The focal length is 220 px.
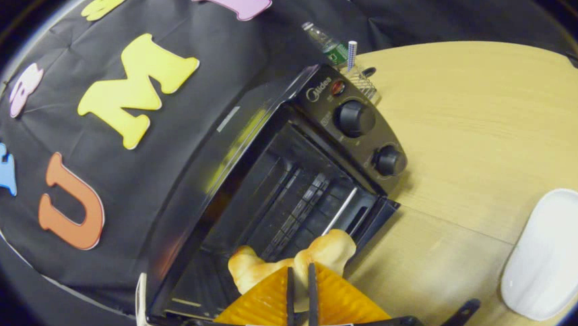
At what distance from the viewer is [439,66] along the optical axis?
32.1cm

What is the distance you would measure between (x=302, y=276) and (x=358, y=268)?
14.6 cm

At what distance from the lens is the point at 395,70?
16.81 inches

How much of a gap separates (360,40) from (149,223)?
1.14 m

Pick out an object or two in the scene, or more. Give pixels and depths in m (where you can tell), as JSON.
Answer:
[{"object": "croissant", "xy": [329, 250], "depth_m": 0.132}, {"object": "wire rack", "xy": [302, 195]}, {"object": "white plate", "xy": [552, 252]}]

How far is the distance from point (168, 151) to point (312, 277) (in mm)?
621

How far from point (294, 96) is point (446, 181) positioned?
20.9 centimetres

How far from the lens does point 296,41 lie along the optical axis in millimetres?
668

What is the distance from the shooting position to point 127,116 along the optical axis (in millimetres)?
517

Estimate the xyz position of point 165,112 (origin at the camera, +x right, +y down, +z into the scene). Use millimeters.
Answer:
(-377, -185, 565)

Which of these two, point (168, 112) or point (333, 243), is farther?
point (168, 112)

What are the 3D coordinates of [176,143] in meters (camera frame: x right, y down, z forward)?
(-0.343, -0.075, 0.590)

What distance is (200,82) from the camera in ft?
1.93

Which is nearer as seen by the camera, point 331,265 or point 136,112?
point 331,265

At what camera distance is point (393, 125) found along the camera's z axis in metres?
0.33

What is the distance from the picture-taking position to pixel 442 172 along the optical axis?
22.0 cm

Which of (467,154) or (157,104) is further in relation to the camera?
(157,104)

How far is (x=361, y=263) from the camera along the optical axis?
0.736 ft
